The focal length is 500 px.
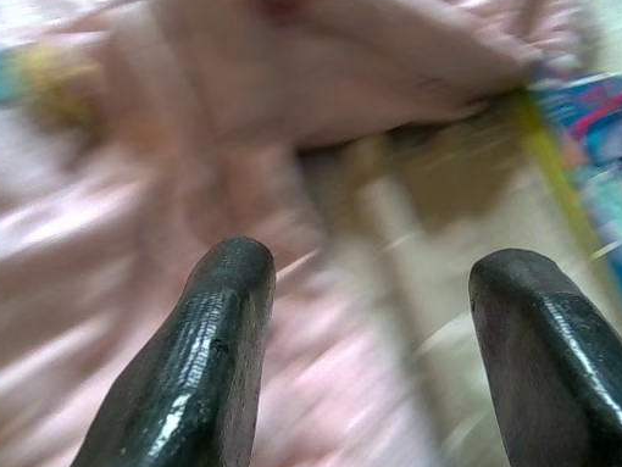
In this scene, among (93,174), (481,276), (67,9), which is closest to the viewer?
(481,276)

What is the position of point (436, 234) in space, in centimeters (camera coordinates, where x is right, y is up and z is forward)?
(7.1, -0.1, 27.6)

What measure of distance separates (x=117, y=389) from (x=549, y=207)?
27.1 centimetres

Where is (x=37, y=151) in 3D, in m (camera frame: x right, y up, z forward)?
(-0.123, 0.037, 0.227)

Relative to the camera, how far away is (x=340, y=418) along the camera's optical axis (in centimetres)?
18.6

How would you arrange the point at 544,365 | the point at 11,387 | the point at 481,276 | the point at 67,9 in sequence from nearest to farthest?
the point at 544,365, the point at 481,276, the point at 11,387, the point at 67,9

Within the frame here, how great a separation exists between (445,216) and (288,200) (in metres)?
0.100

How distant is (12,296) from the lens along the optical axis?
0.180 metres

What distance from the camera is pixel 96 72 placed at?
244 mm

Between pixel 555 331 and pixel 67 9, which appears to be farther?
pixel 67 9

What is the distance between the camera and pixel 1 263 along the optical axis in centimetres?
18.2

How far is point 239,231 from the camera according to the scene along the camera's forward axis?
0.231m

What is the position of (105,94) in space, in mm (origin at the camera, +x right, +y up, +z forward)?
(-99, 67, 243)

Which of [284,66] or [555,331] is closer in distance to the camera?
[555,331]

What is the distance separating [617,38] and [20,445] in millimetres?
472

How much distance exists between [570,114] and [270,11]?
190 mm

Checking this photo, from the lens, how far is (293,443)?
177mm

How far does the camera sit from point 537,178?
28.9 centimetres

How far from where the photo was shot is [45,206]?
0.208 metres

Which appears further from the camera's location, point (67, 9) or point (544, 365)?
point (67, 9)

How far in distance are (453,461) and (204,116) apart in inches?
7.24

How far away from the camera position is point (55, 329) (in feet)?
0.604

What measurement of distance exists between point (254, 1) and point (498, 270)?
191 mm
